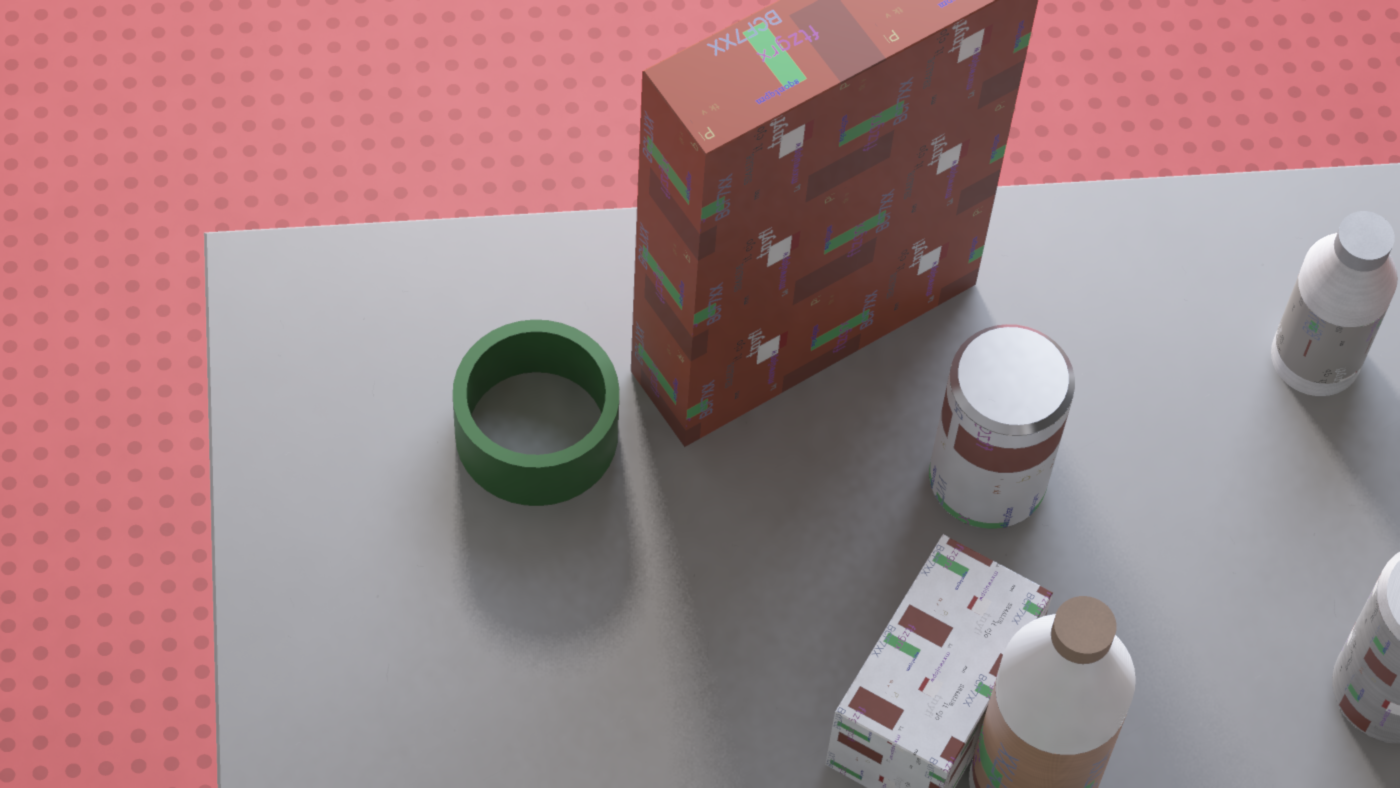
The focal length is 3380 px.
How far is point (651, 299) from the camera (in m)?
1.797
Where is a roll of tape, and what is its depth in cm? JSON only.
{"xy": [536, 356], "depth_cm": 188.1}
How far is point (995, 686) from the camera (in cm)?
168.6
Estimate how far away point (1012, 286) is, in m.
1.935
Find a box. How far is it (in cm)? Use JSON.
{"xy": [812, 190], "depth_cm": 170.6}
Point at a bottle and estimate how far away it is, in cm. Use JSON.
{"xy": [1336, 306], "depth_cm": 182.5}
